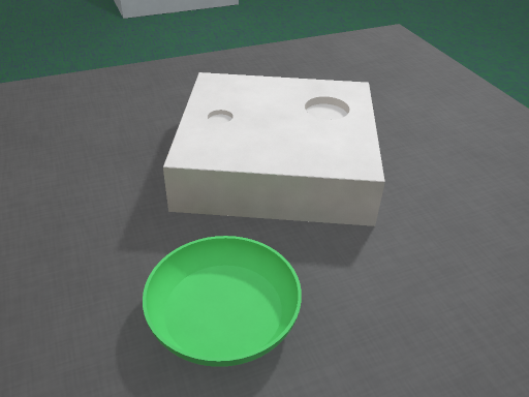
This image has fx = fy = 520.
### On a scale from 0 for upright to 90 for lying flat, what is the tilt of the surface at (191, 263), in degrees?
38°

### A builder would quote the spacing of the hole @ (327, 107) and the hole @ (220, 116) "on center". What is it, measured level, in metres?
0.097m

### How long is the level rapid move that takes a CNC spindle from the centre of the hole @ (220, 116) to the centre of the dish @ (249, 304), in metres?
0.175m

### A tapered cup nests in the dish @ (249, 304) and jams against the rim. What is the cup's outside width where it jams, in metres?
0.098m

